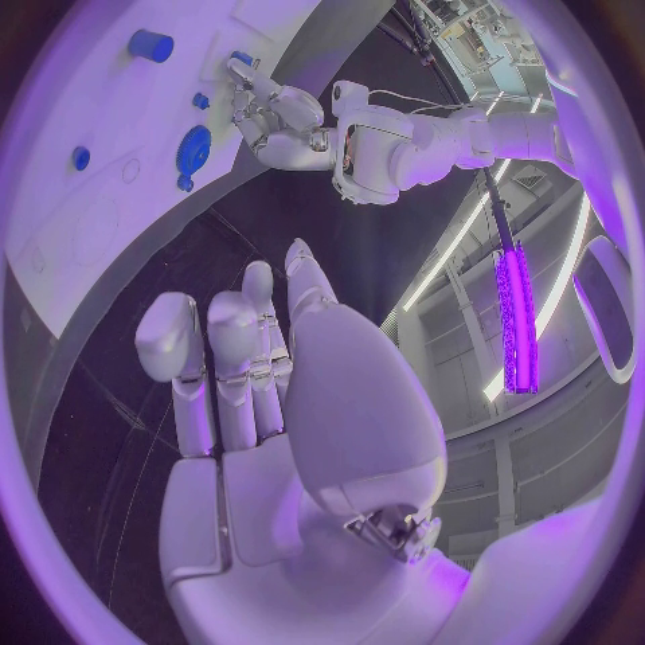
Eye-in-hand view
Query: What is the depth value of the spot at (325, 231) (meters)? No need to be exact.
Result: 1.0 meters
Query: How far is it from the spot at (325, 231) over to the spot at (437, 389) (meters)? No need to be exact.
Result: 2.5 meters
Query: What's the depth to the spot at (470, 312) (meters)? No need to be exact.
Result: 1.9 meters
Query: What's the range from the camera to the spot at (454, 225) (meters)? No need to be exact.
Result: 2.5 meters
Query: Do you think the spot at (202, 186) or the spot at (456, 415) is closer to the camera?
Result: The spot at (202, 186)
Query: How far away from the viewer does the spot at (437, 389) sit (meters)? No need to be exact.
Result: 2.3 meters
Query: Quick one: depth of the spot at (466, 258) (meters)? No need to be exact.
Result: 2.6 meters
